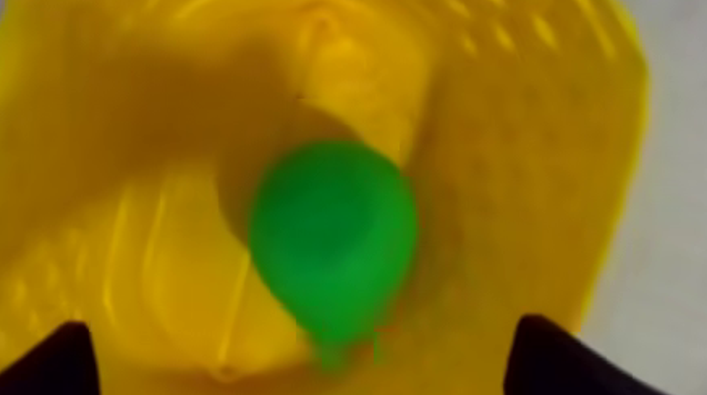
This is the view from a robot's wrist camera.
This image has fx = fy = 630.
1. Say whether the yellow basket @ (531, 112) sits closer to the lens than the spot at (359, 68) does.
Yes.
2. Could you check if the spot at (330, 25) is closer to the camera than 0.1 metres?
No.
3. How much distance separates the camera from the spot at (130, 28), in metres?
Maybe 0.222 metres.
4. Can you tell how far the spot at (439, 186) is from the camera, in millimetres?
Somewhere near 259 millimetres.
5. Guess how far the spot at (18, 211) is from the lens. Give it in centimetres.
The spot at (18, 211) sits about 18.0 centimetres away.
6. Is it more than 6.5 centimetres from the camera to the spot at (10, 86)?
Yes.
